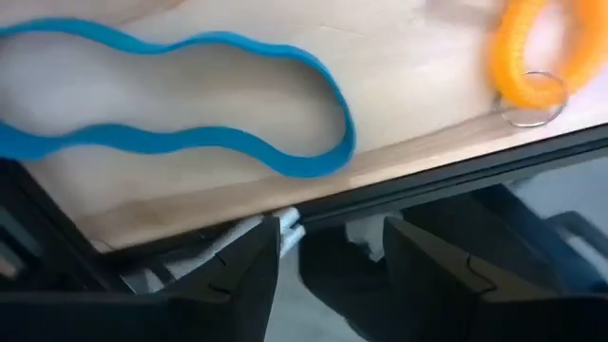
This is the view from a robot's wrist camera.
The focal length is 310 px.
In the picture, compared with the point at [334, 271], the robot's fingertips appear higher.
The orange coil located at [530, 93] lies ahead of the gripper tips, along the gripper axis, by 3.7 centimeters.
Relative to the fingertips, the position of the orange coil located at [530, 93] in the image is higher.
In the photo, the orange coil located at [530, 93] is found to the right of the gripper.
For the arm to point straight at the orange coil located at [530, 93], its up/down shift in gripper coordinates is 4.3 centimeters up.
